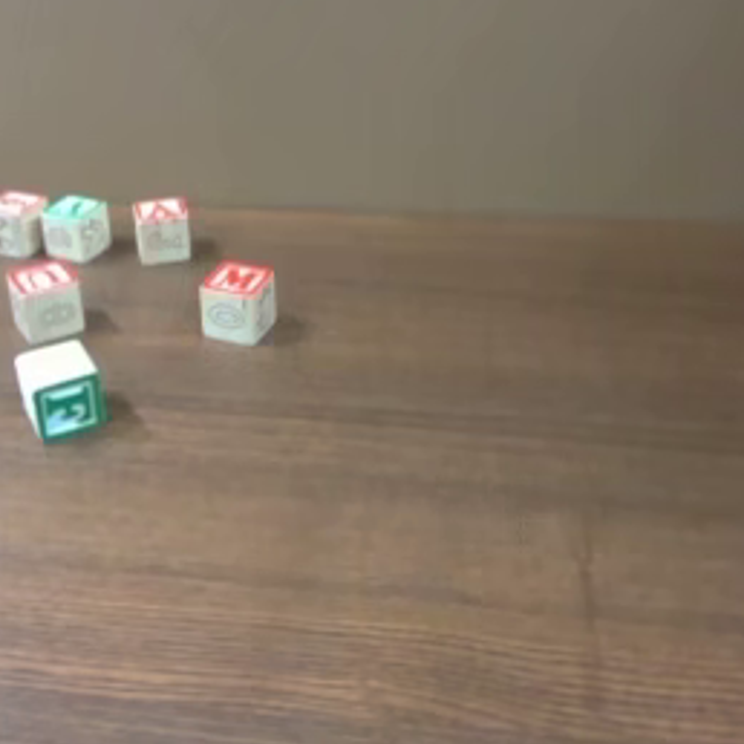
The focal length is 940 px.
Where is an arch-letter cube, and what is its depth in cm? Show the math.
Location: (237, 286)
Edges: (237, 263), (237, 341)
Apparent span = 341 - 263 = 78 px
Actual span ≈ 4.1 cm
Distance = focal length × actual span / apparent span = 940 × 4.1 / 78 = 49.4 cm
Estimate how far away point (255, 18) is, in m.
0.589
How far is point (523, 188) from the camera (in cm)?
62.4
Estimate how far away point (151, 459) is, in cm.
40.3
